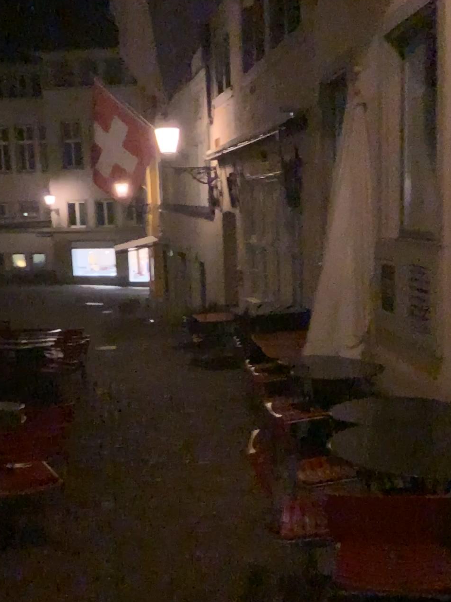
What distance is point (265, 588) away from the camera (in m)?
3.51

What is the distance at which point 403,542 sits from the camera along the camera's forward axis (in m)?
2.49

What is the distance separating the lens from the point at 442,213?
4.83 meters

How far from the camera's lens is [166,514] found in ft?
15.5

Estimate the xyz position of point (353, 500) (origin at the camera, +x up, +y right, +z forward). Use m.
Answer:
(-0.67, 0.43, 2.53)

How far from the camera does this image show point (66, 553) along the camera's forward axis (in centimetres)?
417

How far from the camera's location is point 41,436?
4.08 meters

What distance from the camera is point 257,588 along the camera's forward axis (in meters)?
3.53

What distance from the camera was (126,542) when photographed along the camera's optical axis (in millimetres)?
4300

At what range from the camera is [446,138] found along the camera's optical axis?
4.76 m
